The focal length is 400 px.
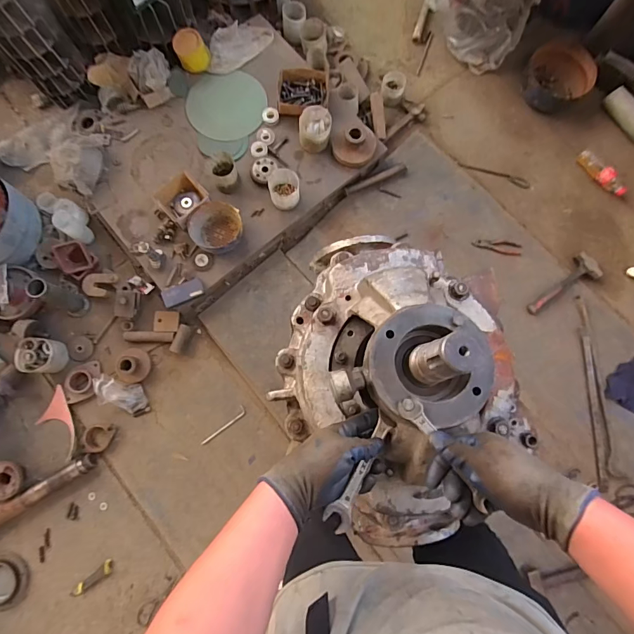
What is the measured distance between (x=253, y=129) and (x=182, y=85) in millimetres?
313

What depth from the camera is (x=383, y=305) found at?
56.4 centimetres

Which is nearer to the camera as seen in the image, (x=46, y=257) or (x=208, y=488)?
(x=208, y=488)

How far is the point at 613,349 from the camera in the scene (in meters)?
1.39

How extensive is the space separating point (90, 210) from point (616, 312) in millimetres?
1924

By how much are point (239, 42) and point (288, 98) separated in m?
0.29

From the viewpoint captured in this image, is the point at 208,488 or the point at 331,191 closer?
the point at 208,488

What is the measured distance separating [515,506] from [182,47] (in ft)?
5.54

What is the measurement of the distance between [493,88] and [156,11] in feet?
4.25

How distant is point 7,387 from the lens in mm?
1313

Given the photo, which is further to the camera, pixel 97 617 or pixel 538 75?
pixel 538 75

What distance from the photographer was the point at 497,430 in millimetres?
605

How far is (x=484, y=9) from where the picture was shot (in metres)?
1.41

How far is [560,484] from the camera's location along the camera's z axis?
391 millimetres

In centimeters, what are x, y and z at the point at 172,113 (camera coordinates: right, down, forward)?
(-53.5, -75.1, 146.4)

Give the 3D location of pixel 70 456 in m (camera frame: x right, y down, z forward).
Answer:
(-0.808, 0.458, 1.299)

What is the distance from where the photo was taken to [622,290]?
4.781ft

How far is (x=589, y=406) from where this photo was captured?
1356mm

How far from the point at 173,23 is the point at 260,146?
53.9 centimetres

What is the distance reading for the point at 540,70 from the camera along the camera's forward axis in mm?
1539

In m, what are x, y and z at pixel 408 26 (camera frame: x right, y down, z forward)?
(0.389, -1.235, 1.683)
